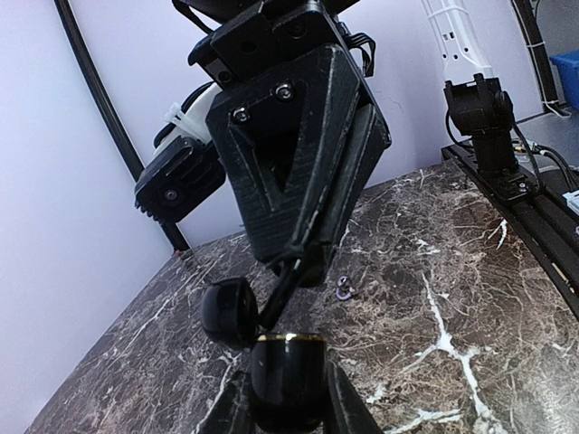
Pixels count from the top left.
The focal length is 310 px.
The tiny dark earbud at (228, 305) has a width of 1.6 cm.
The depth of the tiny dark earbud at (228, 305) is 8.0 cm.
